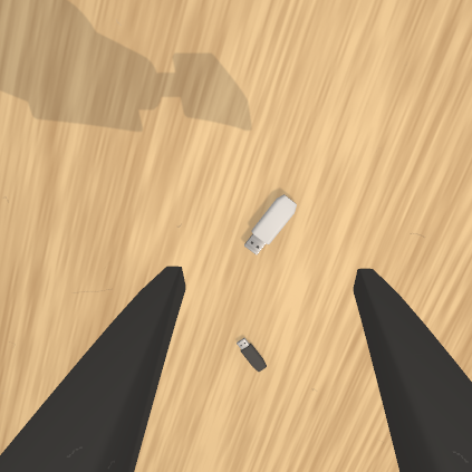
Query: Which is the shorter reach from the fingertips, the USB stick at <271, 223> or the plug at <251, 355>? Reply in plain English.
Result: Of the USB stick at <271, 223> and the plug at <251, 355>, the one with less distance to the fingertips is the USB stick.
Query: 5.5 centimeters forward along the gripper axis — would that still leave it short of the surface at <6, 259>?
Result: Yes.
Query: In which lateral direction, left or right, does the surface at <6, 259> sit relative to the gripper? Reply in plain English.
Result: With the gripper as reference, the surface at <6, 259> sits to the left.
